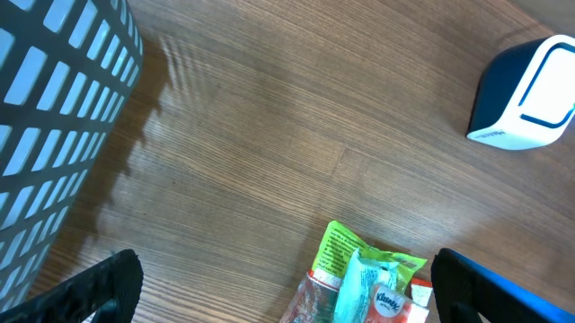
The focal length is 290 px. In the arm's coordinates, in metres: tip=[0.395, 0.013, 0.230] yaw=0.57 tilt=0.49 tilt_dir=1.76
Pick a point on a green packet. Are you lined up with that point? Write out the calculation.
Green packet: pixel (340, 243)
Where the gripper would land: (246, 190)
Offset right in the picture ≈ 0.106 m
Offset up in the picture ≈ -0.060 m
Picture right, in the arm's axes = (cos(yaw), sin(yaw)) = (cos(0.57), sin(0.57)) = (0.842, 0.540)
Picture up, in the arm's axes = (-sin(yaw), cos(yaw)) = (-0.540, 0.842)
Move = offset right × picture right + offset up × picture up = 0.106 × (0.842, 0.540) + (-0.060) × (-0.540, 0.842) = (0.122, 0.007) m
Goal = tip + move = (0.395, 0.013) + (0.122, 0.007) = (0.517, 0.020) m
Distance to move = √(0.122² + 0.007²) = 0.122 m
Lined up (within 0.02 m)? 0.122 ≥ 0.02, so no
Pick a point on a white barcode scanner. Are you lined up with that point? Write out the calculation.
White barcode scanner: pixel (522, 117)
Where the gripper would land: (246, 190)
Offset right in the picture ≈ 0.305 m
Offset up in the picture ≈ 0.087 m
Picture right, in the arm's axes = (cos(yaw), sin(yaw)) = (cos(0.57), sin(0.57)) = (0.842, 0.540)
Picture up, in the arm's axes = (-sin(yaw), cos(yaw)) = (-0.540, 0.842)
Move = offset right × picture right + offset up × picture up = 0.305 × (0.842, 0.540) + 0.087 × (-0.540, 0.842) = (0.210, 0.238) m
Goal = tip + move = (0.395, 0.013) + (0.210, 0.238) = (0.605, 0.251) m
Distance to move = √(0.210² + 0.238²) = 0.317 m
Lined up (within 0.02 m)? 0.317 ≥ 0.02, so no
